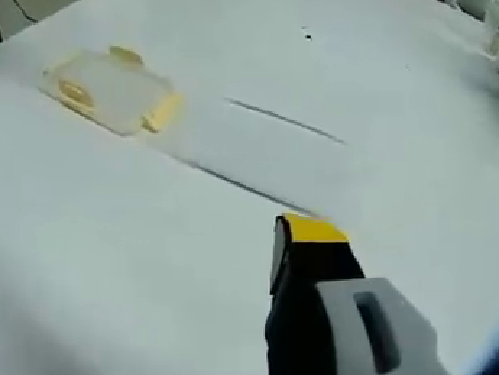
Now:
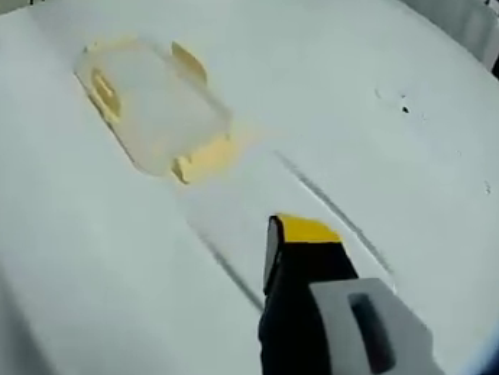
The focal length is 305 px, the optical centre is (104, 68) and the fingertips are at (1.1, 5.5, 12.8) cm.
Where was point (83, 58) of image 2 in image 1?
[45, 79]
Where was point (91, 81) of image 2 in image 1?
[61, 91]
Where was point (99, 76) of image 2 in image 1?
[67, 84]
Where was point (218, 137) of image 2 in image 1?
[165, 96]
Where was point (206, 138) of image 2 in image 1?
[158, 99]
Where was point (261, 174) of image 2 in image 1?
[209, 110]
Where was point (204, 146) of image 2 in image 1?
[160, 105]
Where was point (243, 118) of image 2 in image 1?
[181, 79]
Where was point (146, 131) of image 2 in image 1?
[115, 110]
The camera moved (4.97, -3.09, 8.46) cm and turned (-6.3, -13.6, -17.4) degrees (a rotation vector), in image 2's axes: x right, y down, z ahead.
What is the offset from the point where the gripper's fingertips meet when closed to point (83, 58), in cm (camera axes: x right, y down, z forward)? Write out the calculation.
In image 1: (45, 79)
Lens distortion: small
With the camera's turn undone = (45, 79) rotated by (6.3, 13.6, 17.4) degrees = (121, 39)
Parallax in x = 121 − 83 = 38 px
Pixels from centre = 121 − 104 = 17 px
Depth = (focal length × move right − pixels from centre × move ahead) / parallax = (305 × 4.97 − 17 × 8.46) / 38 = (1515.85 − 143.82) / 38 = 1372.03 / 38 = 36.1 cm
Right of the camera = (x − centre x) × depth / focal length = (83 − 104) × 36.1 / 305 = -2.5 cm
Down from the camera = (y − centre y) × depth / focal length = (58 − 68) × 36.1 / 305 = -1.2 cm
Offset = (right, down, depth) − fingertips = (-2.5, -1.2, 36.1) − (1.1, 5.5, 12.8) = (-3.6, -6.7, 23.3) cm
Between the fingers? no
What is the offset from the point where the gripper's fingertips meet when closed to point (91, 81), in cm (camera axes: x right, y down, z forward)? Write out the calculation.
In image 1: (61, 91)
Lens distortion: small
With the camera's turn undone = (61, 91) rotated by (6.3, 13.6, 17.4) degrees = (133, 55)
Parallax in x = 133 − 91 = 42 px
Pixels from centre = 133 − 104 = 29 px
Depth = (focal length × move right − pixels from centre × move ahead) / parallax = (305 × 4.97 − 29 × 8.46) / 42 = (1515.85 − 245.34) / 42 = 1270.51 / 42 = 30.3 cm
Right of the camera = (x − centre x) × depth / focal length = (91 − 104) × 30.3 / 305 = -1.3 cm
Down from the camera = (y − centre y) × depth / focal length = (81 − 68) × 30.3 / 305 = 1.3 cm
Offset = (right, down, depth) − fingertips = (-1.3, 1.3, 30.3) − (1.1, 5.5, 12.8) = (-2.4, -4.2, 17.5) cm
Between the fingers? no
